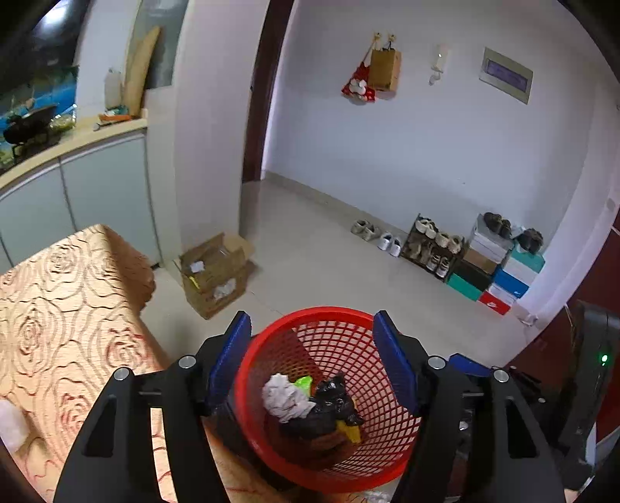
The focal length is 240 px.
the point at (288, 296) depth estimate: 1.159 metres
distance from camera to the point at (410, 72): 1.164 metres
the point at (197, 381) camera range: 0.067 metres
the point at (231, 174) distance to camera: 0.892 metres
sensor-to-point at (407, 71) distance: 1.174 metres
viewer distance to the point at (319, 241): 1.587 metres
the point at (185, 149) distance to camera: 0.653 metres
